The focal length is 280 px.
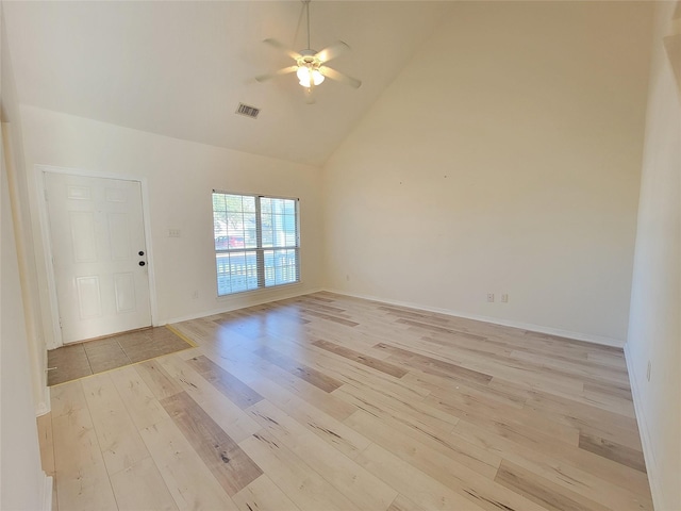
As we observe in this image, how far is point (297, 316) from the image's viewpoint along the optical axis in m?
4.36

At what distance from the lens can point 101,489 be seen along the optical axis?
1.49m

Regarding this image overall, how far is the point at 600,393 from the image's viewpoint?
2279 millimetres

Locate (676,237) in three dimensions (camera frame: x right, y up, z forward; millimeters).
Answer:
(1721, 90, 1447)

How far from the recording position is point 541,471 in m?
1.56

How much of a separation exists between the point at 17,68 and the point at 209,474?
3.94 m

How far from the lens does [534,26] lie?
3.35 meters

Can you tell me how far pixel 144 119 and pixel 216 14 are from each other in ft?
5.34

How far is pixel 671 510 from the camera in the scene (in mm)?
1173

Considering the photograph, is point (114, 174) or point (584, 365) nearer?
point (584, 365)

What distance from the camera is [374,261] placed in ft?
17.3

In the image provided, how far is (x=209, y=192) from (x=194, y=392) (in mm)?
3078

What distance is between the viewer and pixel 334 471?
1.58 m

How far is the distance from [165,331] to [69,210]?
1822 mm

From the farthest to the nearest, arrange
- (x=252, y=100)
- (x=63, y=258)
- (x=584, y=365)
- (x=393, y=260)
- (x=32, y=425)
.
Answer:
1. (x=393, y=260)
2. (x=252, y=100)
3. (x=63, y=258)
4. (x=584, y=365)
5. (x=32, y=425)

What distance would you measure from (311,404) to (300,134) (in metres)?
4.27

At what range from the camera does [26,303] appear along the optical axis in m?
1.96

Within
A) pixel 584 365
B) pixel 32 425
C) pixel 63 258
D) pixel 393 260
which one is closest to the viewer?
pixel 32 425

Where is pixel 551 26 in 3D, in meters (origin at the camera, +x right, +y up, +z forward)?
(2.43, 2.64, 3.24)

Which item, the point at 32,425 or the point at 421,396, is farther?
the point at 421,396

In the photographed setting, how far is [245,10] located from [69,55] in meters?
1.75

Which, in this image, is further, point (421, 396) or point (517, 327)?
point (517, 327)

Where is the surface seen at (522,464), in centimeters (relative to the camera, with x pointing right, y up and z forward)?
(104, -119, 161)
